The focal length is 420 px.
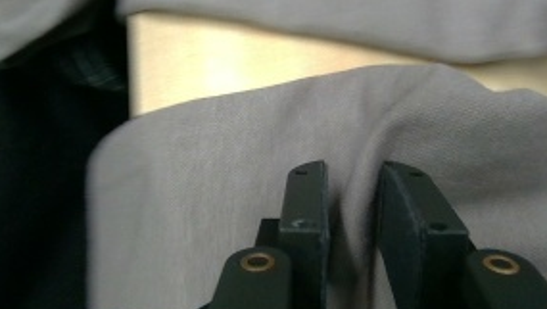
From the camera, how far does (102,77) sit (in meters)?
0.226

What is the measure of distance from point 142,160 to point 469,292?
0.084m

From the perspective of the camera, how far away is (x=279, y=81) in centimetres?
11.6

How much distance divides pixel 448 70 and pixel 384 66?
16 mm

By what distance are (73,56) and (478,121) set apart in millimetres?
195

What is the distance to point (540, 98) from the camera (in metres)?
0.095

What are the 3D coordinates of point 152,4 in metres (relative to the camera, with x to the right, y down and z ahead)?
(-0.035, -0.044, 0.128)

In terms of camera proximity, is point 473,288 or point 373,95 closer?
point 473,288

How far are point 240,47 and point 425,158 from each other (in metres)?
0.061

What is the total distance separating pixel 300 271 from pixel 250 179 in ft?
0.111

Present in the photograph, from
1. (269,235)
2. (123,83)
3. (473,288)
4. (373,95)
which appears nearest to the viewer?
(473,288)

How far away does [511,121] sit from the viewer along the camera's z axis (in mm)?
95

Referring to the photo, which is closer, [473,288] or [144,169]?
[473,288]

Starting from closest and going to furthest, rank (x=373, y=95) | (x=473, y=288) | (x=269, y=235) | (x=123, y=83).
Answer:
(x=473, y=288) < (x=269, y=235) < (x=373, y=95) < (x=123, y=83)

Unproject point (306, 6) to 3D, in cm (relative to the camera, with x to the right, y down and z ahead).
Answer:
(1.0, -4.3, 12.1)

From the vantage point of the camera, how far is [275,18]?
121 mm

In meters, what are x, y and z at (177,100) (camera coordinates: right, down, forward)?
(-0.026, -0.015, 0.119)

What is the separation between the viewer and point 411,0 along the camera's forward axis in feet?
0.386

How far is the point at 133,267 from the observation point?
0.349ft

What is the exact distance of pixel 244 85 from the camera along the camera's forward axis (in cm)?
11.7

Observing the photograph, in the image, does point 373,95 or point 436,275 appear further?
point 373,95

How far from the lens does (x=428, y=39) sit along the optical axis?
11.3cm

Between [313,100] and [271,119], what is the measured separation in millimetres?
12
